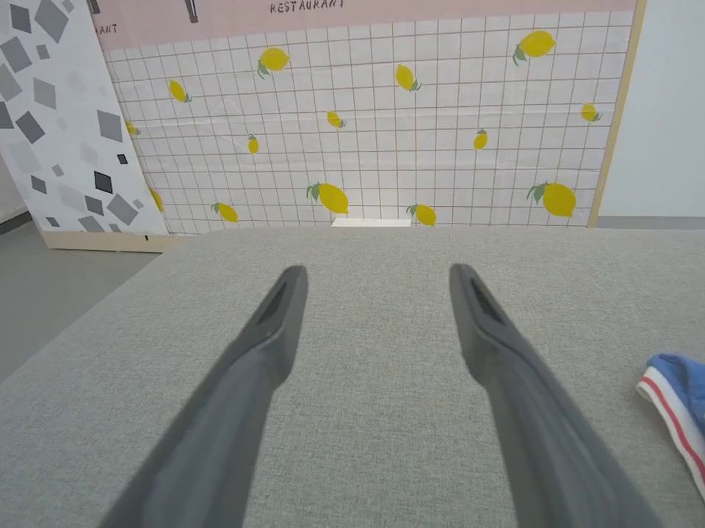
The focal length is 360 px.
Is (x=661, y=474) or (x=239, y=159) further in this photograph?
(x=239, y=159)

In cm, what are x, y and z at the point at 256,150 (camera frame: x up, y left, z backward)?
(31.8, 26.9, -99.7)

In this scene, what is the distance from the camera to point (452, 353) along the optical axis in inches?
10.72

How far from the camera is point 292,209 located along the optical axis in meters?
1.080

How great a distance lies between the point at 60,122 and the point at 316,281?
1190 mm

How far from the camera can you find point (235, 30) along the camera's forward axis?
836 mm

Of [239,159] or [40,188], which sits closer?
[239,159]

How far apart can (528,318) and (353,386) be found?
154 mm

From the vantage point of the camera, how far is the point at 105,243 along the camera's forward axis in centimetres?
133.7

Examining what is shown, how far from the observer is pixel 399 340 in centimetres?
29.0

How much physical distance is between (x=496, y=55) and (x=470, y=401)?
80.3 centimetres

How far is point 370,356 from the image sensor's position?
0.280 meters

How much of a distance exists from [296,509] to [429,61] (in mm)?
871

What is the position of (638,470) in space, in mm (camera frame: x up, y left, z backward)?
(-113, -155, -187)

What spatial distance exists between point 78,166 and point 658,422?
1492 mm

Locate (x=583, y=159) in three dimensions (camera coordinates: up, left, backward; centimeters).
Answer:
(25.4, -55.9, -83.7)

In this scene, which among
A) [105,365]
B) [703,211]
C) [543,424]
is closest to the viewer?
[543,424]

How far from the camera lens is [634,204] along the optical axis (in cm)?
103.6

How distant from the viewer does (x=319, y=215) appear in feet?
3.517

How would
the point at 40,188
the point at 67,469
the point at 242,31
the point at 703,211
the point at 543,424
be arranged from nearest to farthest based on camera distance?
the point at 543,424 < the point at 67,469 < the point at 242,31 < the point at 703,211 < the point at 40,188

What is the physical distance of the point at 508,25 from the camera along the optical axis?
729 millimetres

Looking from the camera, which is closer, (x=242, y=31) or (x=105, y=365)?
(x=105, y=365)

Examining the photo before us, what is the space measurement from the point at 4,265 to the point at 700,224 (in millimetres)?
2432
